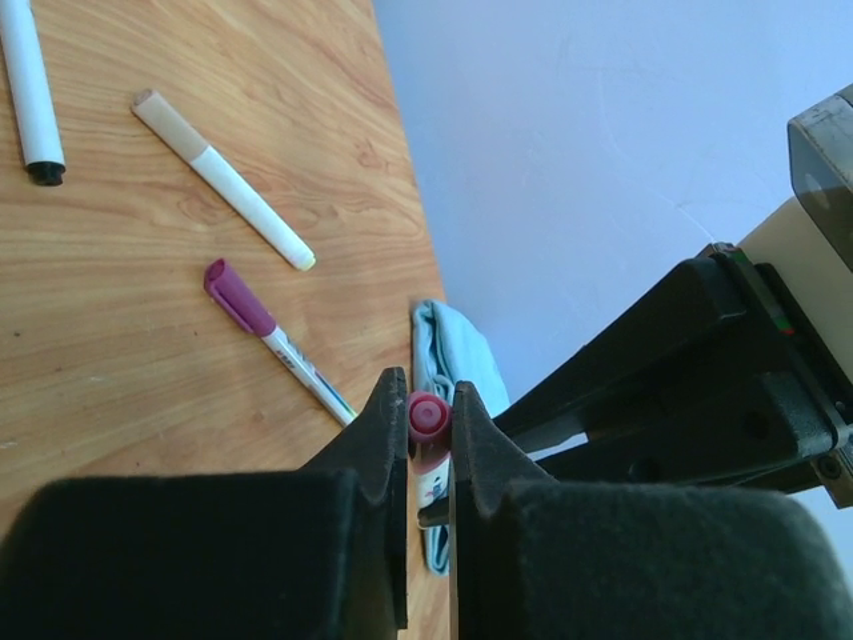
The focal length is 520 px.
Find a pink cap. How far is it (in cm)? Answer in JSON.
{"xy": [223, 283], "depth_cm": 22.3}
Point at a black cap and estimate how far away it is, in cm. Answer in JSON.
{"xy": [45, 174], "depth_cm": 15.7}
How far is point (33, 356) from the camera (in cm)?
14.7
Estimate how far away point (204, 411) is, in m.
0.207
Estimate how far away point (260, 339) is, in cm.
25.4
